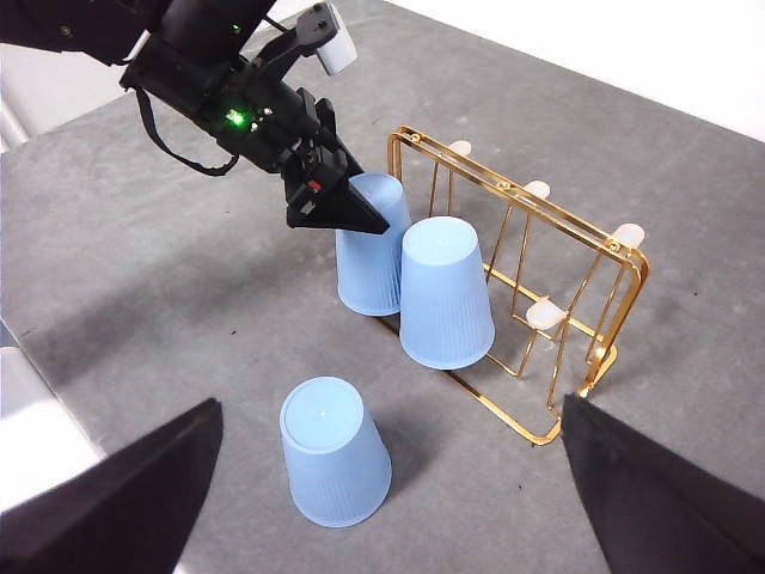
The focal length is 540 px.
What is the projected distance from the fingertips to the cup at [447, 325] along the approach direction (centimeters)? Round it. Don't use digits. Twenty-seven centimetres
How far should the hand move laterally to line up with the cup at [447, 325] (centimeters)? Round it. Don't use digits. Right by four centimetres
